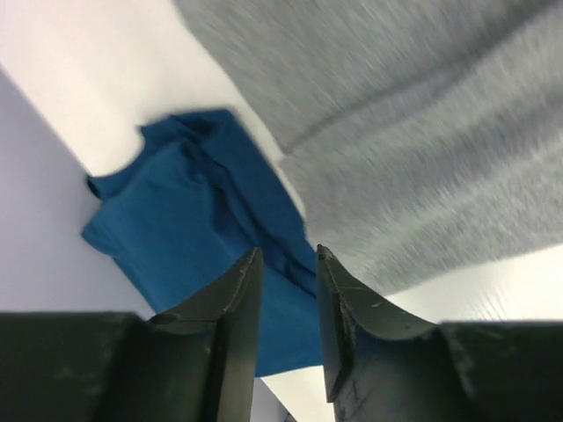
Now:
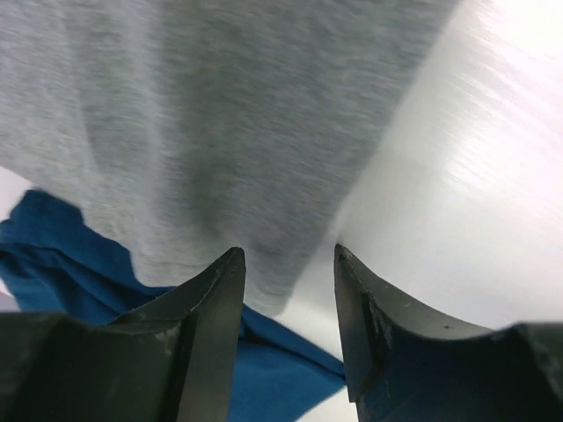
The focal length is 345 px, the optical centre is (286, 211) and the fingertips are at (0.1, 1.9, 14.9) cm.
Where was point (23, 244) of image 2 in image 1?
[205, 153]
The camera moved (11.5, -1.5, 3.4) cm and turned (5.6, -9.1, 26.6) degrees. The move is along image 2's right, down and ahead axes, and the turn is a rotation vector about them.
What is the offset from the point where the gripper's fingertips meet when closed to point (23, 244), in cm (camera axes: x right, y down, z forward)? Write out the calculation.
Match in image 1: (205, 153)
Lens distortion: small
With the camera's turn undone = (205, 153) rotated by (-5.6, 9.1, -26.6) degrees = (251, 216)
Disparity in x = 251 - 23 = 228 px
Pixels from centre = 251 - 286 = -35 px
Depth = (focal length × move right - pixels from centre × move ahead) / disparity = (345 × 11.5 - (-35) × 3.4) / 228 = (3967.5 - (-119)) / 228 = 4086.5 / 228 = 17.9 cm
Right of the camera ≈ -13.8 cm
Down from the camera ≈ 1.8 cm
From the fingertips = (right, down, depth) - fingertips = (-13.8, 1.8, 17.9) - (0.1, 1.9, 14.9) = (-13.9, -0.1, 3.0) cm
Would closing now pinch that exact spot? no
